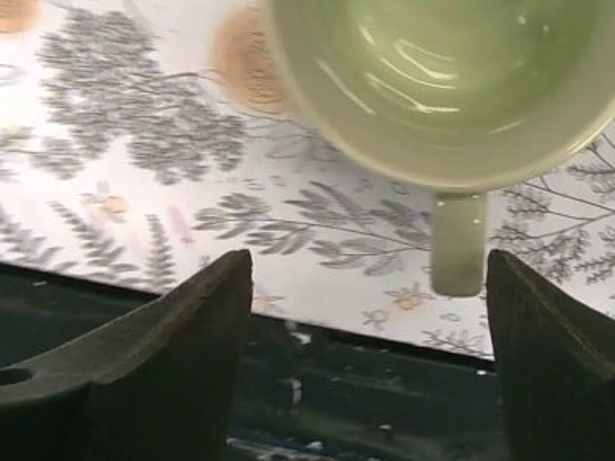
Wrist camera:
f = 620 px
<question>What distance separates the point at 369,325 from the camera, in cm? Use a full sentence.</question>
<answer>The camera sees the point at 369,325 at a depth of 26.3 centimeters.</answer>
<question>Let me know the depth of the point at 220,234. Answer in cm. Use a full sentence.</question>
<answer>Measured from the camera, the point at 220,234 is 26.1 centimeters away.</answer>
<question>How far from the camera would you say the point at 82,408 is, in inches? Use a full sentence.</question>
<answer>Along the camera's viewing axis, the point at 82,408 is 2.8 inches out.</answer>
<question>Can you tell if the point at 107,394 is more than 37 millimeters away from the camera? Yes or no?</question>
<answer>yes</answer>
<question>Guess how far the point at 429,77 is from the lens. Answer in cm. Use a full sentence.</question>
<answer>The distance from the camera to the point at 429,77 is 21.7 centimeters.</answer>
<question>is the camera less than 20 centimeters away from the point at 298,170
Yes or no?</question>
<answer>no</answer>
